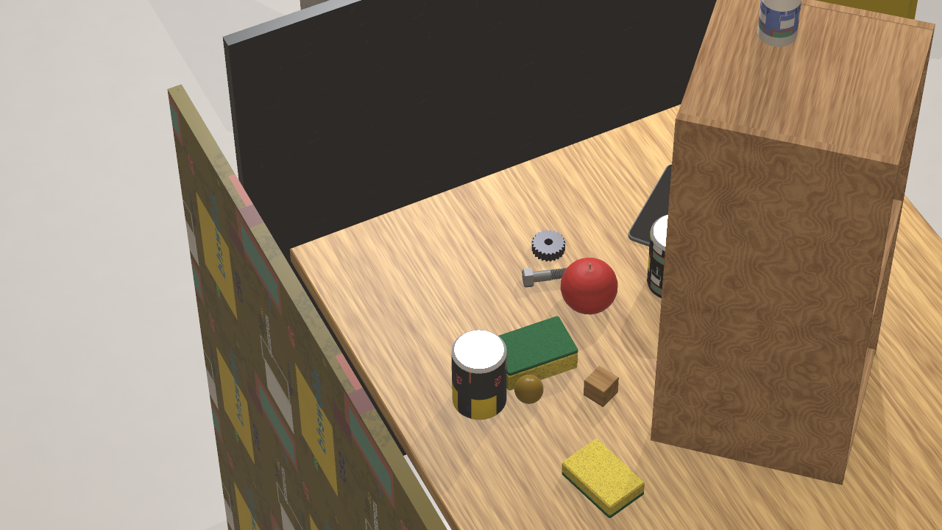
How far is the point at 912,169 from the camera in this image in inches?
190.57

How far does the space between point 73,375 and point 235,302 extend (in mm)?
1209

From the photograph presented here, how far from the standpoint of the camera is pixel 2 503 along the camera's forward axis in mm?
4345

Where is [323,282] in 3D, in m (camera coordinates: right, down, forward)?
(-0.209, 0.025, 3.598)

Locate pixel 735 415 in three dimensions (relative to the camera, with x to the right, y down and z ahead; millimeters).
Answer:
(346, 197, 3318)

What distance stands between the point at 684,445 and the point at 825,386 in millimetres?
258

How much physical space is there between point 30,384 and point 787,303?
5.992 feet

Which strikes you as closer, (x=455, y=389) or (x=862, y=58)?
(x=862, y=58)

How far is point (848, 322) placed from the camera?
311.7 cm

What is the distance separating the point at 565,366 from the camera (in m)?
3.48

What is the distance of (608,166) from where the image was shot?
3.74 m

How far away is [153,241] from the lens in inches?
186.36

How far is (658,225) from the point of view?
3.52m

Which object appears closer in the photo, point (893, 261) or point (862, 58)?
point (862, 58)

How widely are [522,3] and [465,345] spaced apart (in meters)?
0.61

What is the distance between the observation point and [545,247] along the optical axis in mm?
3617

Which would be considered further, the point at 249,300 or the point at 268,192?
the point at 268,192

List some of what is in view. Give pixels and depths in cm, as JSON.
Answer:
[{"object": "bolt", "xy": [540, 276], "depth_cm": 357.9}, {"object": "sponge", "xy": [603, 478], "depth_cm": 333.8}]
